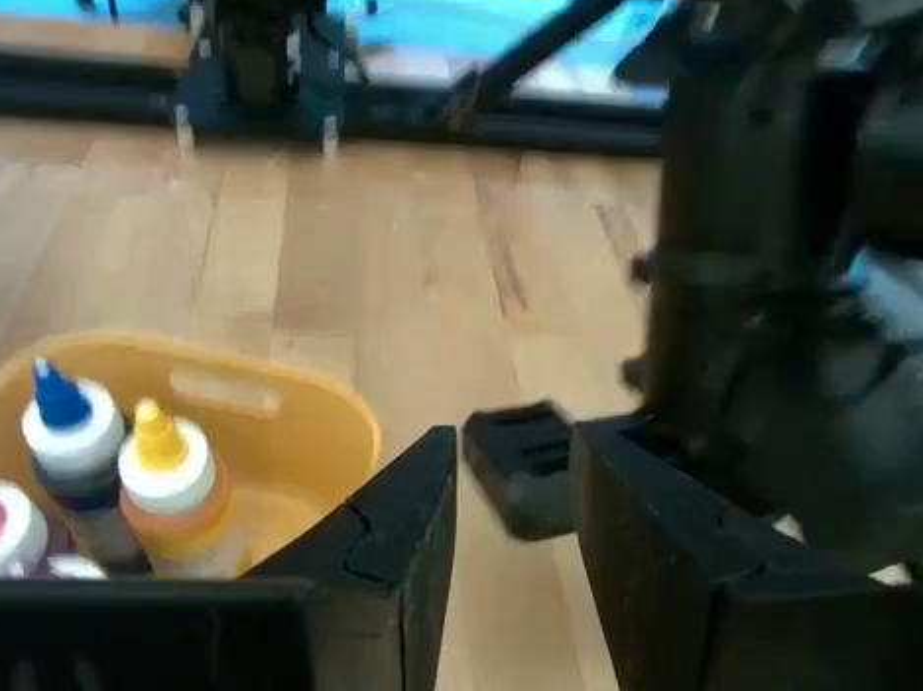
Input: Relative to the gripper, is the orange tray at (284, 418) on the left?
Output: yes
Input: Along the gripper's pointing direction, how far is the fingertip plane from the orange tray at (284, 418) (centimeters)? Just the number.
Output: 14.9
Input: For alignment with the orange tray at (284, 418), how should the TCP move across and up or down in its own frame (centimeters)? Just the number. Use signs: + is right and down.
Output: (-8.7, 6.8)
